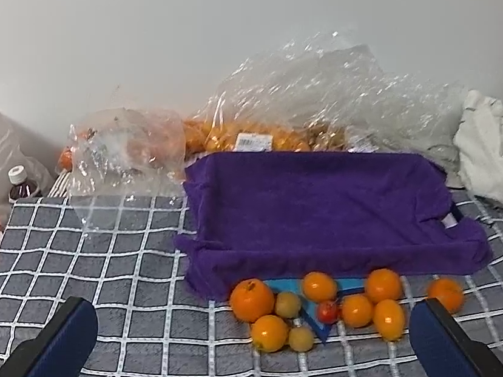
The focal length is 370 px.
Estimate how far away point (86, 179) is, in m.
0.477
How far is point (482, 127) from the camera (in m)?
0.520
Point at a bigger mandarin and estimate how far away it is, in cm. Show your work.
Pixel: (252, 299)
Edges: (232, 310), (271, 289)
Size in pixels = sqrt((271 - 232)^2 + (310 - 289)^2) = 44 px
Actual size ≈ 4.1 cm
Distance = focal length * actual size / size in pixels = 370 * 4.1 / 44 = 34.5 cm
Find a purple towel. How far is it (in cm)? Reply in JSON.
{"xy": [272, 214], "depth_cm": 47.7}
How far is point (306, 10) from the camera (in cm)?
57.2
